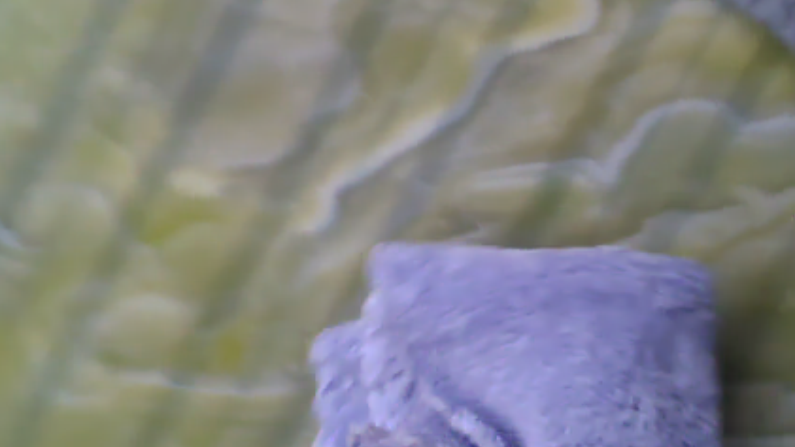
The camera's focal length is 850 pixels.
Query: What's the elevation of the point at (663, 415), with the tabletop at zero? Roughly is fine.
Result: ~7 centimeters
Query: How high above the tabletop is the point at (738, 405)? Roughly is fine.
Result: ~0 centimeters
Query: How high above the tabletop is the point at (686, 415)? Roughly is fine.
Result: ~7 centimeters
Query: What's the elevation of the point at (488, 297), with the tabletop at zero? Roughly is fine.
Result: ~5 centimeters
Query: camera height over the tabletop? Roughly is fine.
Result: ~29 centimeters
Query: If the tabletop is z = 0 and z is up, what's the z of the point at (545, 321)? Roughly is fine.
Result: ~6 centimeters
